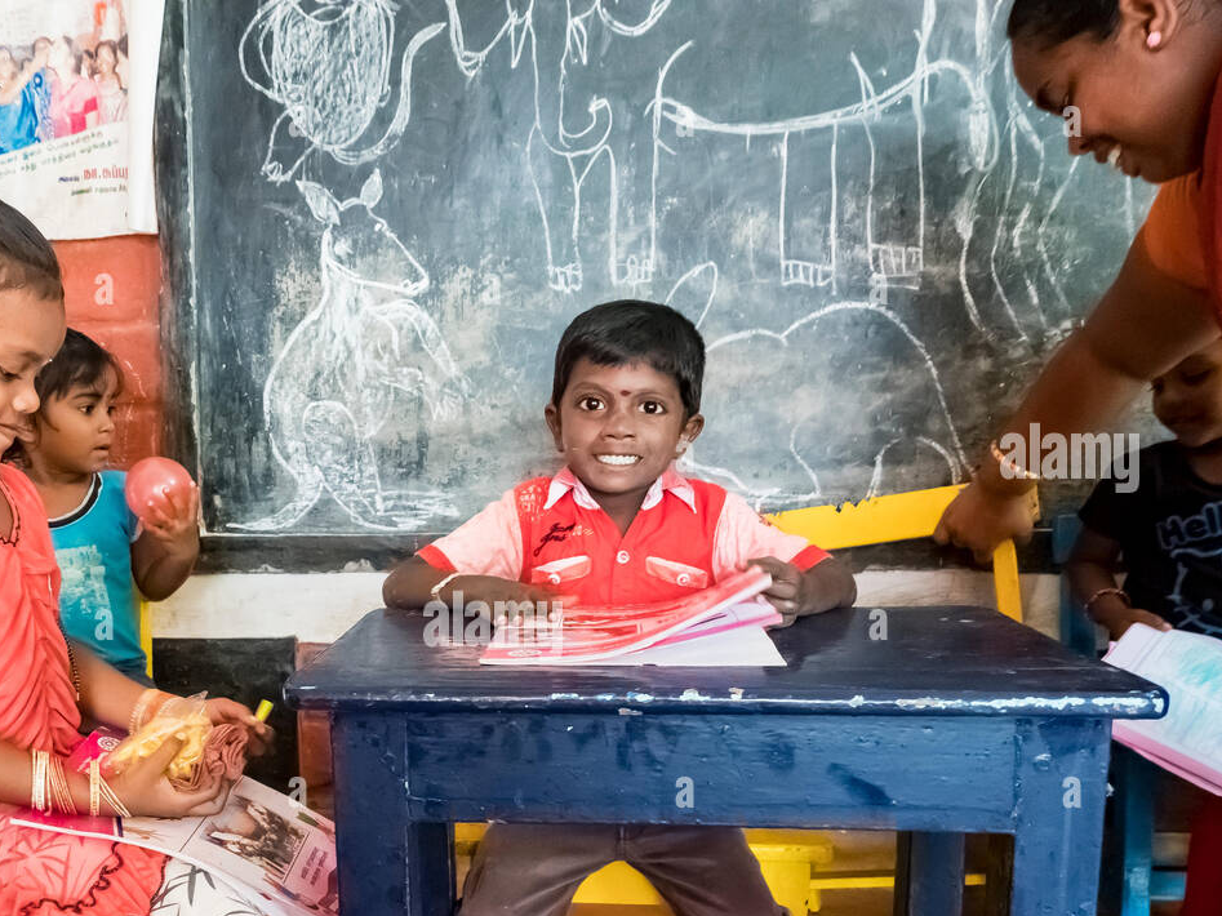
As far as I can tell, the open magazine at <217, 846> is 1.3 m from the camera.
As far as I can tell, the point at <641, 436> is 1.6 m from the camera.
As far as I can tell, the blue wooden table at <742, 763> is 1.1 m from the camera.
As far as I can tell, the point at <119, 870> is 1.3 m from the camera.
As far as I can tell, the point at <643, 579> is 1.6 m from the camera.
As far as I can tell, the point at <836, 61> is 2.0 m from the camera.
In the real scene, the open magazine at <217, 846> and the blue wooden table at <742, 763> are separated by 0.5 m, point to point.
